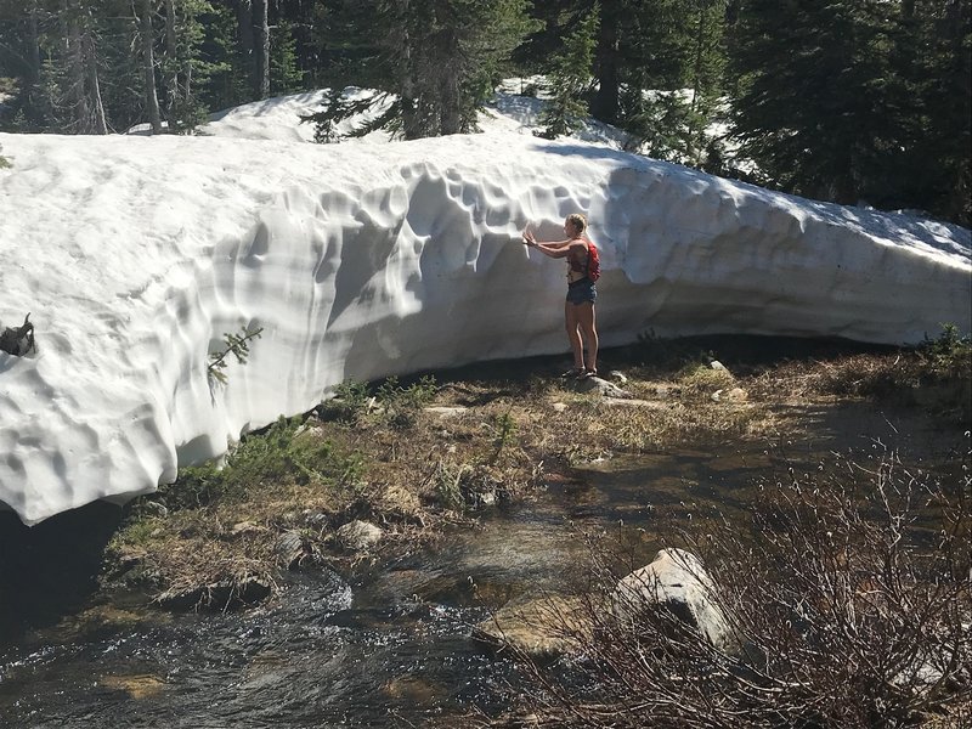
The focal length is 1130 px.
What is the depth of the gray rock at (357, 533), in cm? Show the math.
Edges: (337, 533), (383, 533)
True size ≈ 31.7 cm
Apparent size = 383 - 337 = 46 px
Distance = focal length × true size / apparent size = 1130 × 31.7 / 46 = 778.7 cm
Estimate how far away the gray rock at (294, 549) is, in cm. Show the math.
Edges: (285, 532), (298, 565)
True size ≈ 23.6 cm
Apparent size = √((298 - 285)² + (565 - 532)²) = 35 px
Distance = focal length × true size / apparent size = 1130 × 23.6 / 35 = 761.9 cm
